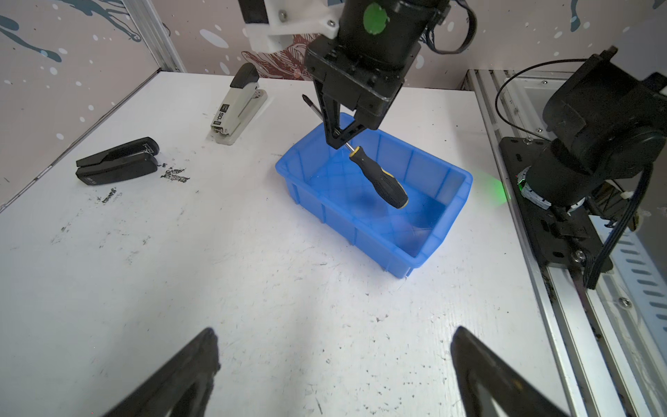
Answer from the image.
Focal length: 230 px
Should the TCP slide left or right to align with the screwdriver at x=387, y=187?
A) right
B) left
A)
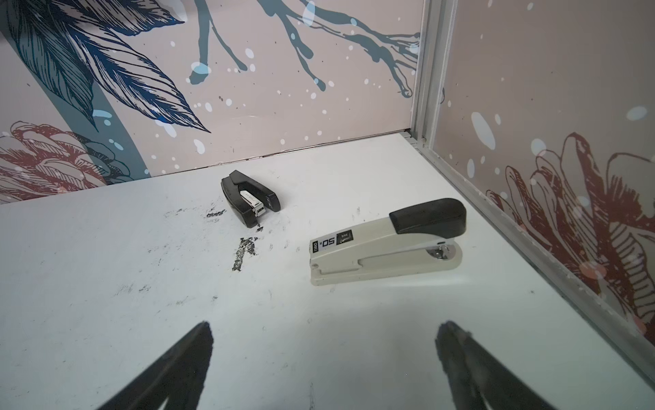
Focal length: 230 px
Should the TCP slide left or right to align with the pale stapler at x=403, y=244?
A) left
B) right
B)
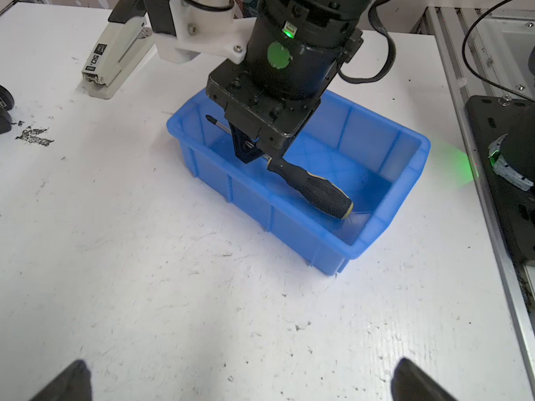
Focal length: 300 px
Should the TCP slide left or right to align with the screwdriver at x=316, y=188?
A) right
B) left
A)
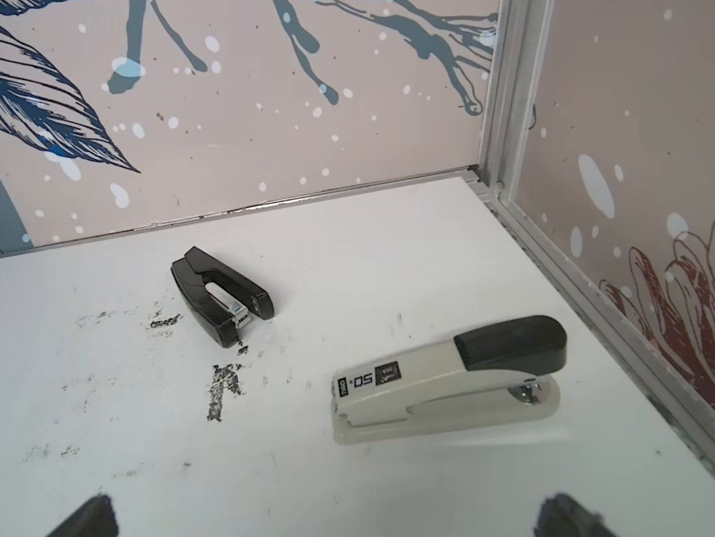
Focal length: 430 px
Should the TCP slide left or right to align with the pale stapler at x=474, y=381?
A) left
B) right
B)
